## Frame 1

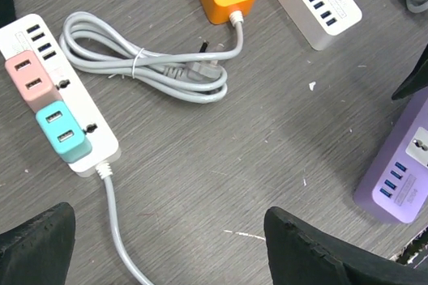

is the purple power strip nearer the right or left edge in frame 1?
right
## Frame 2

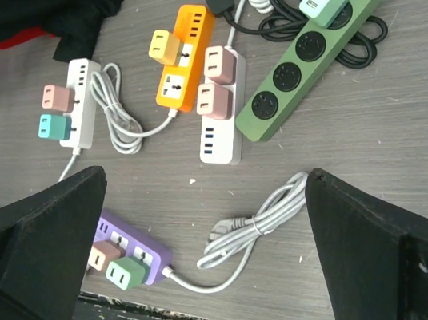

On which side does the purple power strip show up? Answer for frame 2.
left
